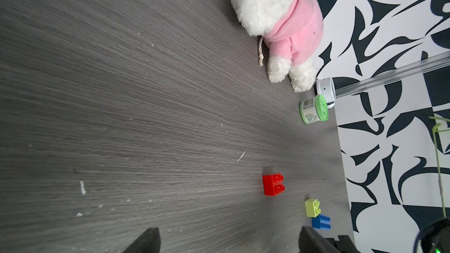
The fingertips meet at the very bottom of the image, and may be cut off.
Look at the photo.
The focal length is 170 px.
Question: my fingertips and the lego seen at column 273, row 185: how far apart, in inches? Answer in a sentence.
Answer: Measured from the fingertips, the lego seen at column 273, row 185 is 8.0 in away.

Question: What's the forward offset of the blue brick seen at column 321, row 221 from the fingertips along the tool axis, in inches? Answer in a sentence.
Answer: The remaining forward travel before the fingers are even with the blue brick seen at column 321, row 221 is 8.4 in.

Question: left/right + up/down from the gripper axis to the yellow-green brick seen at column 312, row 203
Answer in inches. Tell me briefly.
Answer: It's 7.7 in to the right and 8.0 in down.

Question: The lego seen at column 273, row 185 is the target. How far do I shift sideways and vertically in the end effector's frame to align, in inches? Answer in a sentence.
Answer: The gripper should go 3.1 in to the right and 3.9 in down.

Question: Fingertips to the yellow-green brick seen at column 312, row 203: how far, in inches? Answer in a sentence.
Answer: The distance separating the yellow-green brick seen at column 312, row 203 from the fingertips is 14.1 in.

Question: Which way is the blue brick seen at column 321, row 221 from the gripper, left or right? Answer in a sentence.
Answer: To reach the blue brick seen at column 321, row 221, the hand has to go right.

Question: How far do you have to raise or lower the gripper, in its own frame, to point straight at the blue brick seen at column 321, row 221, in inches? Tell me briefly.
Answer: Go 9.8 in down.

